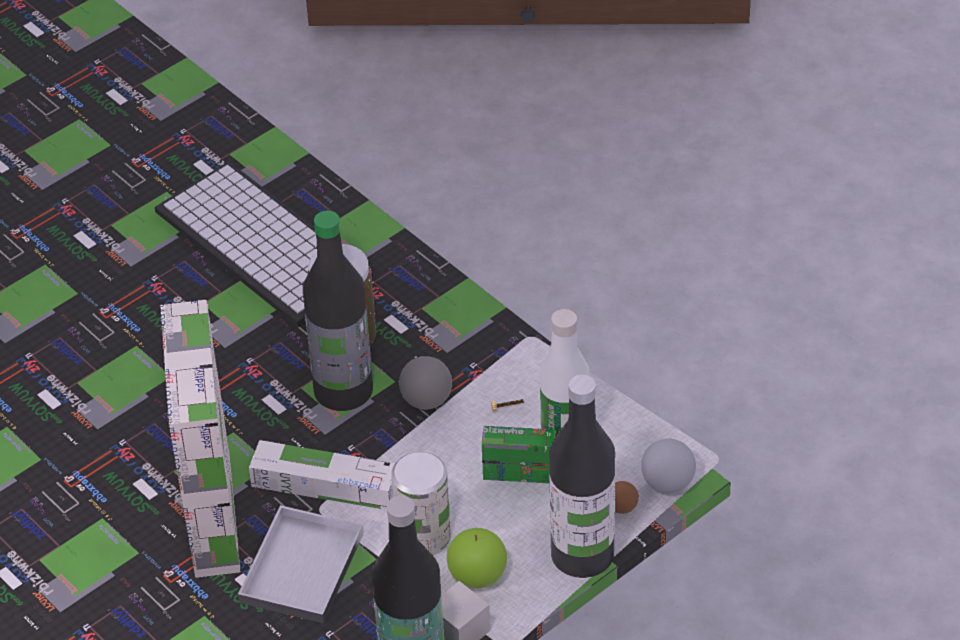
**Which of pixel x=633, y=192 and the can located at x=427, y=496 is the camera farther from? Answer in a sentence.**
Of pixel x=633, y=192 and the can located at x=427, y=496, the more remote from the camera is pixel x=633, y=192.

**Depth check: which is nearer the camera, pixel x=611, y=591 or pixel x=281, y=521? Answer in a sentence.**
Of pixel x=611, y=591 and pixel x=281, y=521, the lower depth value goes to pixel x=281, y=521.

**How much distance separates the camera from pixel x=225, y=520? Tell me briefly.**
The image puts pixel x=225, y=520 at a depth of 3.15 m.

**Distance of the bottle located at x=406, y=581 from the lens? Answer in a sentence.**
The camera sees the bottle located at x=406, y=581 at a depth of 2.94 m.

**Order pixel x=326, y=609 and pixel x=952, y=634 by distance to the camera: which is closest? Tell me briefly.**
Depth-wise, of pixel x=326, y=609 and pixel x=952, y=634, the nearer is pixel x=326, y=609.

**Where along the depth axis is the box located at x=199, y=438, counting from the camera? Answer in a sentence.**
The estimated depth of the box located at x=199, y=438 from the camera is 3.04 m.

